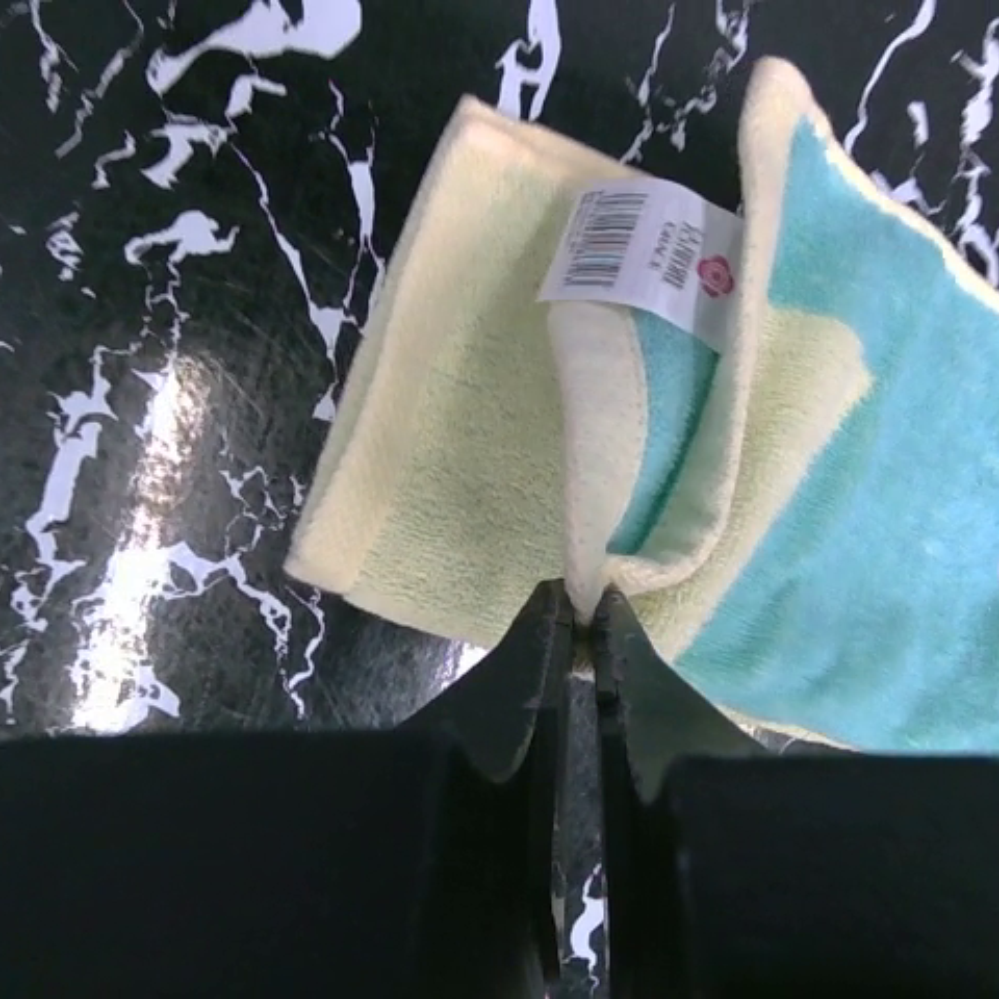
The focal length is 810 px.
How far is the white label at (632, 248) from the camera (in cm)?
17.1
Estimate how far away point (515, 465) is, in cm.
18.4
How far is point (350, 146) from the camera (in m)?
0.188
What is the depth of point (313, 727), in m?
0.206
